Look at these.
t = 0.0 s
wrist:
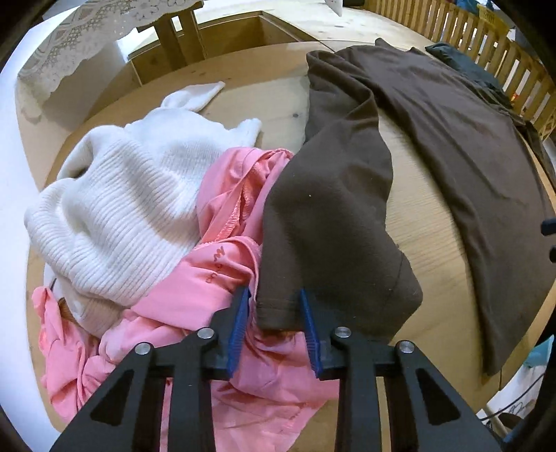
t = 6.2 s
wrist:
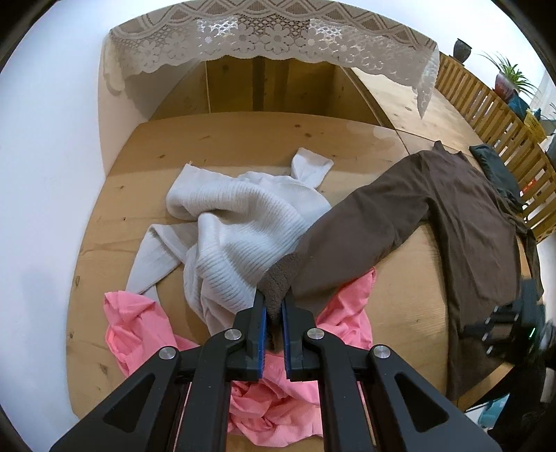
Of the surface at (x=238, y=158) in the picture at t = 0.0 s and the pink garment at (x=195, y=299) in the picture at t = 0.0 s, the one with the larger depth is the surface at (x=238, y=158) in the picture at t = 0.0 s.
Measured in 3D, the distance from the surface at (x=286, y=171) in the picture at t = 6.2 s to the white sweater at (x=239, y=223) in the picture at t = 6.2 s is 7 in.
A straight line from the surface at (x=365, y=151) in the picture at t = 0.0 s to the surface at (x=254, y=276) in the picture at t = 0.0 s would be 6 in long.
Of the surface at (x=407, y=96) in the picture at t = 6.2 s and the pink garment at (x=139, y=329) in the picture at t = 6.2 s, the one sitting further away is the surface at (x=407, y=96) in the picture at t = 6.2 s.
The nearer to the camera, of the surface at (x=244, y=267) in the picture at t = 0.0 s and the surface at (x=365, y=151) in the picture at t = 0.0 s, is the surface at (x=244, y=267) in the picture at t = 0.0 s.
